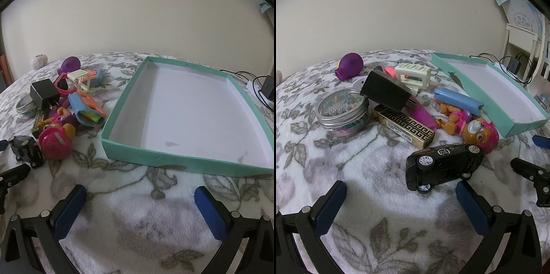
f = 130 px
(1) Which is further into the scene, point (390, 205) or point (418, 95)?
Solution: point (418, 95)
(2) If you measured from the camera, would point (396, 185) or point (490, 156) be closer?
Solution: point (396, 185)
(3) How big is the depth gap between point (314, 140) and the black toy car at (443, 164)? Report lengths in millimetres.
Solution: 38 millimetres
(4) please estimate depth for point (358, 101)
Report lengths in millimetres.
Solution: 145 millimetres
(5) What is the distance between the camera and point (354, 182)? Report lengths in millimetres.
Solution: 104 millimetres
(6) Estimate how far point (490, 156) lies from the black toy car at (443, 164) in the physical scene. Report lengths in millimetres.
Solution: 82 millimetres
